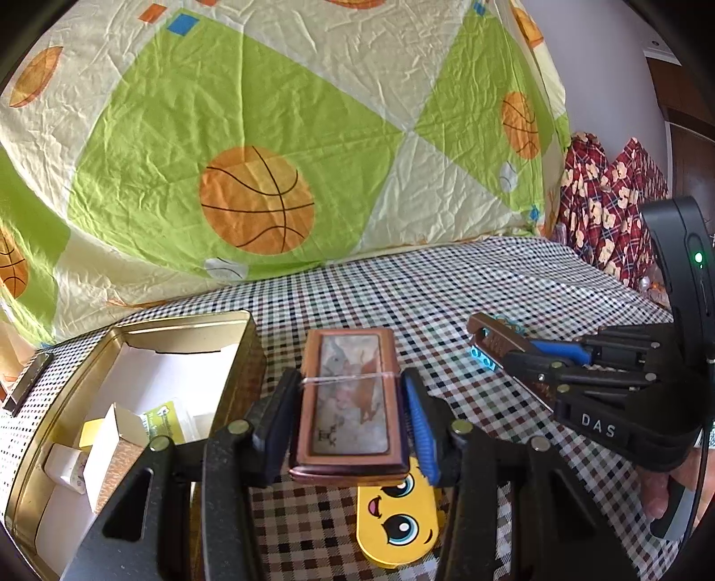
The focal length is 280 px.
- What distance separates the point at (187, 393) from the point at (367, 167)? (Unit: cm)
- 36.3 cm
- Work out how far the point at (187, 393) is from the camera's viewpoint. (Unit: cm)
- 20.6 cm
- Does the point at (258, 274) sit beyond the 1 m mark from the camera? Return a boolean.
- False
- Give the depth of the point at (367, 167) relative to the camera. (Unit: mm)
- 360 mm
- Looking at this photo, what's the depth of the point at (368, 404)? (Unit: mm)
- 97 mm
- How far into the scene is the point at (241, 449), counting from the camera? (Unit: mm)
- 68 mm
